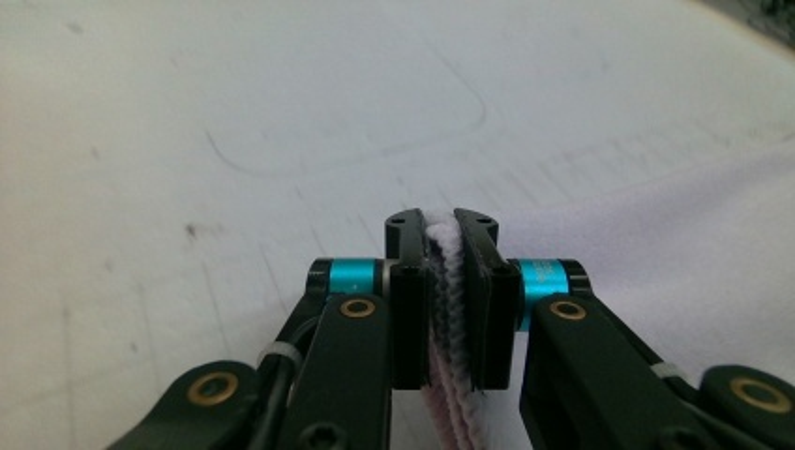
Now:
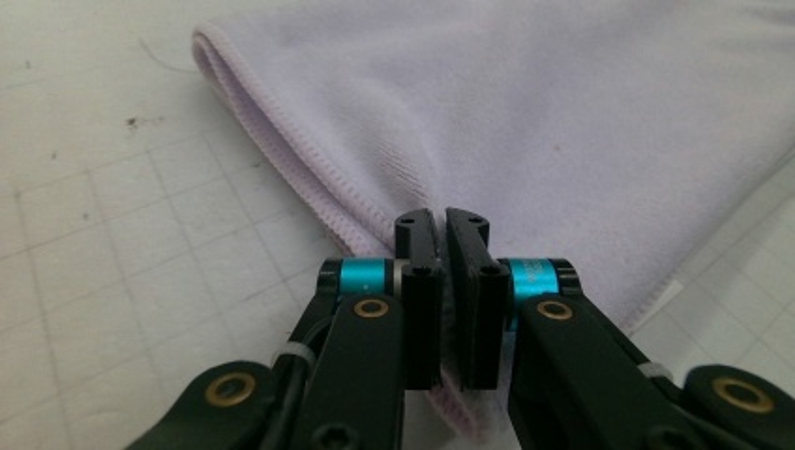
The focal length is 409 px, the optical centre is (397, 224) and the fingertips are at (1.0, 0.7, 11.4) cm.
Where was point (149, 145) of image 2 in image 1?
[206, 259]
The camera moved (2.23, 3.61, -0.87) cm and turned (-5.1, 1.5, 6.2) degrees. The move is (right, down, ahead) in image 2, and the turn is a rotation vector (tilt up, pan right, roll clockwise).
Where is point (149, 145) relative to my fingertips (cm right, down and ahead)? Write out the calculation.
Match in image 1: (206, 259)
Lens distortion: small
With the camera's turn undone = (206, 259) rotated by (5.1, -1.5, -6.2) degrees = (197, 244)
Parallax in y = 244 - 145 = 99 px
Pixels from centre = 244 - 224 = 20 px
Depth = (focal length * move down - pixels from centre * move ahead) / parallax = (409 * 3.61 - 20 * (-0.87)) / 99 = (1476.49 - (-17.4)) / 99 = 1493.89 / 99 = 15.1 cm
Right of the camera: about -9.3 cm
Down from the camera: about -3.0 cm
Offset = (right, down, depth) - fingertips = (-9.3, -3.0, 15.1) - (1.0, 0.7, 11.4) = (-10.3, -3.7, 3.7) cm
Between the fingers? no
